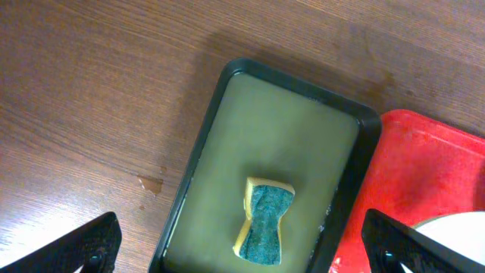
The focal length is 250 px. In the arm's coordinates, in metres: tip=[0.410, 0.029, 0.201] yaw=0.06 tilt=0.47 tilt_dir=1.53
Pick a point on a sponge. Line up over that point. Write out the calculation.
Sponge: at (270, 194)
Spot straight below the gripper: (234, 166)
Offset right in the picture ≈ 0.040 m
Offset up in the picture ≈ -0.029 m
Picture right, in the arm's axes = (cos(yaw), sin(yaw)) = (cos(0.06), sin(0.06)) = (0.998, 0.060)
Picture up, in the arm's axes = (-sin(yaw), cos(yaw)) = (-0.060, 0.998)
Move = offset right × picture right + offset up × picture up = 0.040 × (0.998, 0.060) + (-0.029) × (-0.060, 0.998) = (0.042, -0.027) m
Target = tip + move = (0.410, 0.029) + (0.042, -0.027) = (0.452, 0.002) m
Length of the move = √(0.042² + (-0.027)²) = 0.050 m
Lined up before the move (within 0.02 m)? 0.050 ≥ 0.02, so no
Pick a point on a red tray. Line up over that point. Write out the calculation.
Red tray: at (423, 184)
Spot straight below the gripper: (234, 166)
Offset right in the picture ≈ 0.247 m
Offset up in the picture ≈ -0.025 m
Picture right, in the arm's axes = (cos(yaw), sin(yaw)) = (cos(0.06), sin(0.06)) = (0.998, 0.060)
Picture up, in the arm's axes = (-sin(yaw), cos(yaw)) = (-0.060, 0.998)
Move = offset right × picture right + offset up × picture up = 0.247 × (0.998, 0.060) + (-0.025) × (-0.060, 0.998) = (0.248, -0.010) m
Target = tip + move = (0.410, 0.029) + (0.248, -0.010) = (0.658, 0.019) m
Length of the move = √(0.248² + (-0.010)²) = 0.248 m
Lined up before the move (within 0.02 m)? 0.248 ≥ 0.02, so no
